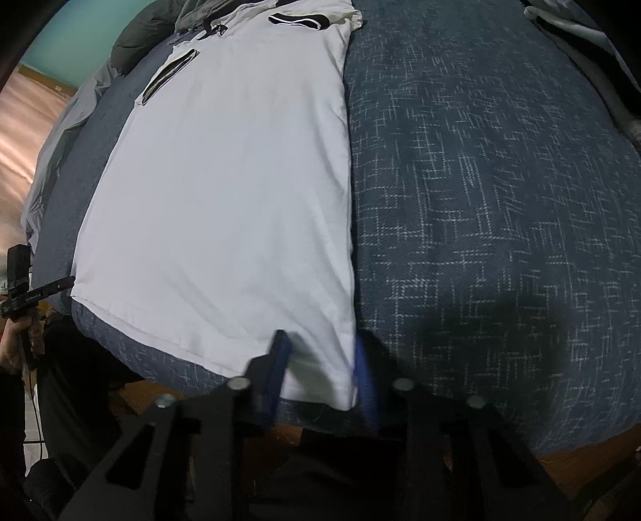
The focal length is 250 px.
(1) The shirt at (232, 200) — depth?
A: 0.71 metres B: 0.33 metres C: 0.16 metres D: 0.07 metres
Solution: C
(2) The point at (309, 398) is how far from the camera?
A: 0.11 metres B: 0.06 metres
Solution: A
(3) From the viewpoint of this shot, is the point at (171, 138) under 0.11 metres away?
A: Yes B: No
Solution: B
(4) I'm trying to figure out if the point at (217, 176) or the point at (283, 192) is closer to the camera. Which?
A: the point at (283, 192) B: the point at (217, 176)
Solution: A
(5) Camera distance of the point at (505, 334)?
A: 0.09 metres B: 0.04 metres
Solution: A
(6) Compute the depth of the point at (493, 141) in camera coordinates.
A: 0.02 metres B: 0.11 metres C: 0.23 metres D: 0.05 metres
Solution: B
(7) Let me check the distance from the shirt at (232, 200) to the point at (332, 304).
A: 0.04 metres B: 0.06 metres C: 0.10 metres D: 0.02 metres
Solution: C
